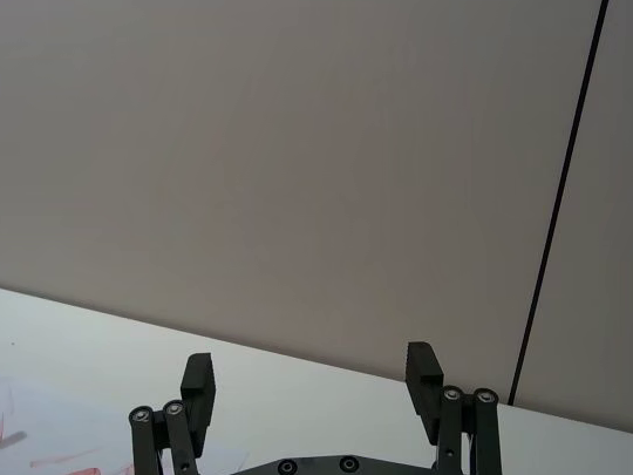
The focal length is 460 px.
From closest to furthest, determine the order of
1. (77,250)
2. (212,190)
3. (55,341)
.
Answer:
(212,190), (55,341), (77,250)

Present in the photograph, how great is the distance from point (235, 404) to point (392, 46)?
13.44 inches

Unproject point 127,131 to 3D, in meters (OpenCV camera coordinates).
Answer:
(-0.195, -0.109, 0.466)

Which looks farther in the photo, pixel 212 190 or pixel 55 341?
pixel 55 341

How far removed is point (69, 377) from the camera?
1.466 feet

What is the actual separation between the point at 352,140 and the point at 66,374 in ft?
1.191

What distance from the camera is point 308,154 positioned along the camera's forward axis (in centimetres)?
42.0

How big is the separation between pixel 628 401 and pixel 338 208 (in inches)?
12.21

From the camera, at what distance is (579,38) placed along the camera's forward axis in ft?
1.083

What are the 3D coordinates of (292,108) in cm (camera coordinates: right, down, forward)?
(-2.1, -11.4, 40.9)

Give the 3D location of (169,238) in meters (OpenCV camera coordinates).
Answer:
(-0.161, 0.001, 0.500)

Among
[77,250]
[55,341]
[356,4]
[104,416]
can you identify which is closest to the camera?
[356,4]

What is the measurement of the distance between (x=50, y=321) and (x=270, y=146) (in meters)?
0.346

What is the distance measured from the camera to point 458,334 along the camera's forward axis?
0.442 meters

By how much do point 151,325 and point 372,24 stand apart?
0.400 m

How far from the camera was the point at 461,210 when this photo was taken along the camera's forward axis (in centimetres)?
39.8

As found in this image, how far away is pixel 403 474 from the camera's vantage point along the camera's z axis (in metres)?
0.097

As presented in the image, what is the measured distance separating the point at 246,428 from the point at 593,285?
318mm

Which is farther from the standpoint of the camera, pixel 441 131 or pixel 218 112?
pixel 218 112

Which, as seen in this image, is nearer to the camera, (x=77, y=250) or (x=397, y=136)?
(x=397, y=136)

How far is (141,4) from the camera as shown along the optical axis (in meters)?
0.413

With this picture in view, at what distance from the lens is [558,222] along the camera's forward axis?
1.243 ft

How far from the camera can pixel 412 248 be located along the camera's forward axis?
42.4 centimetres
